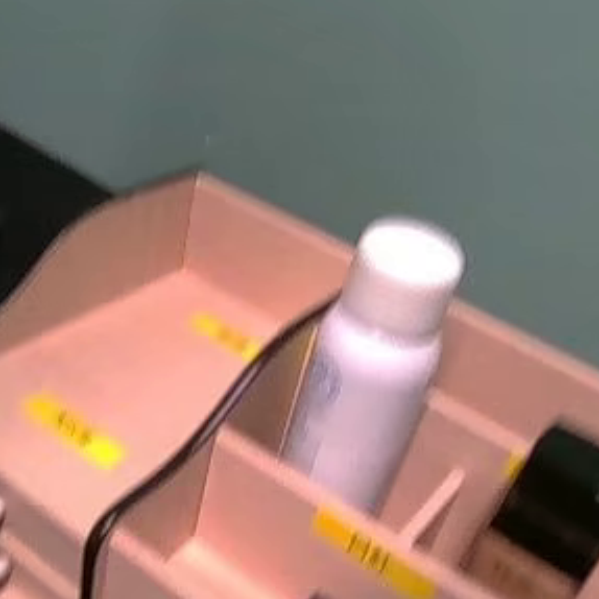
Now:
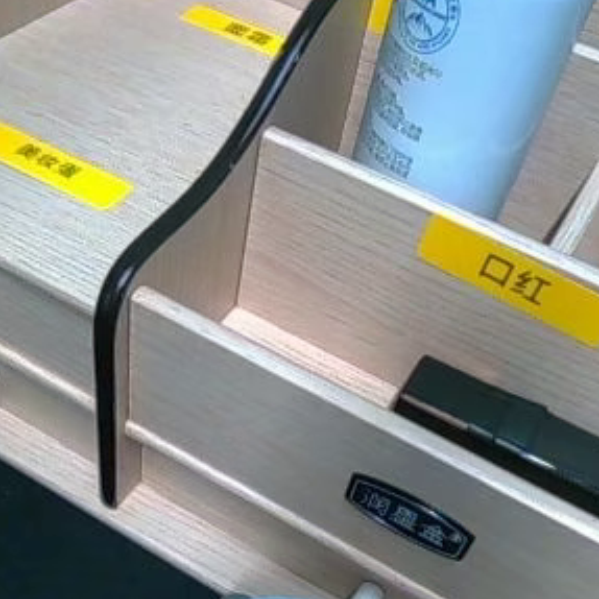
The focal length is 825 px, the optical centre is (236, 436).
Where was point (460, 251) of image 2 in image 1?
[336, 531]
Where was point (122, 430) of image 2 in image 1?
out of view
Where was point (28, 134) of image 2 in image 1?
[61, 406]
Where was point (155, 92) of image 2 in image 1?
[156, 382]
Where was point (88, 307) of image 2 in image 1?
[82, 538]
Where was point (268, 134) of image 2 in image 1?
[220, 435]
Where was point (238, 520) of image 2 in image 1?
out of view
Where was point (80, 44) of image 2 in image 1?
[110, 339]
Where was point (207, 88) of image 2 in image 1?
[194, 382]
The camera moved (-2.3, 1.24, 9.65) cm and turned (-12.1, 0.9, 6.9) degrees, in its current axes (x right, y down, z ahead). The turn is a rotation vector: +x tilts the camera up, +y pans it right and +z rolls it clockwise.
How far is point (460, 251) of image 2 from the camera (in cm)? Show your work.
In image 1: (336, 531)
Lens distortion: small
With the camera's turn undone = (336, 531) rotated by (12.1, -0.9, -6.9) degrees = (323, 345)
Parallax in x = 323 - 460 = -137 px
Pixels from centre = 323 - 236 = 87 px
Depth = (focal length · move right - pixels from centre · move ahead) / parallax = (825 · (-2.3) - 87 · 9.65) / (-137) = (-1897.5 - 839.55) / (-137) = -2737.05 / (-137) = 20.0 cm
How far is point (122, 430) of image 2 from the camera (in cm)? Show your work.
In image 1: out of view, so can't triangulate
Depth ≈ 22.2 cm
